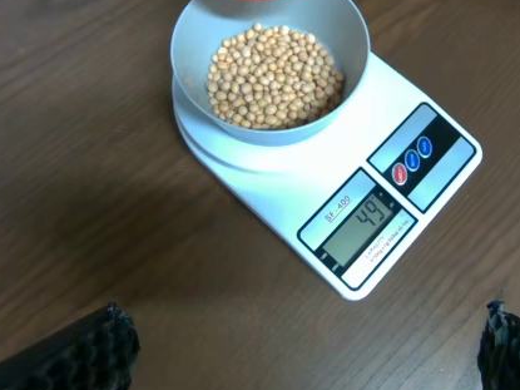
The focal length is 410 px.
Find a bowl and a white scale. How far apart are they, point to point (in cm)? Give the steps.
Bowl: at (317, 10), depth ≈ 27.9 cm
White scale: at (348, 189), depth ≈ 28.4 cm
Offset across the image ≈ 12.5 cm
Depth offset = 28.4 − 27.9 = 0.5 cm
Straight-line distance = √(offset across the image² + depth offset²) = √(12.5² + 0.5²) = 12.5 cm
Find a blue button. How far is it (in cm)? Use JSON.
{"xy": [424, 142], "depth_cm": 29.9}
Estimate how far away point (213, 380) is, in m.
0.26
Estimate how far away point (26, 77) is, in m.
0.33
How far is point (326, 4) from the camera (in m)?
0.27
